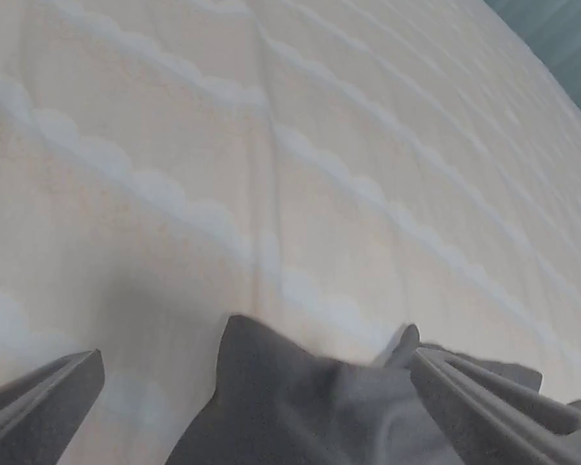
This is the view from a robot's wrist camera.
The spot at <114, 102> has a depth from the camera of 5.5in.
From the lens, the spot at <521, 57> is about 29.0in away.
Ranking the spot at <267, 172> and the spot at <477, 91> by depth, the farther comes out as the spot at <477, 91>.
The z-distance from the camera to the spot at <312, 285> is 6.4in.
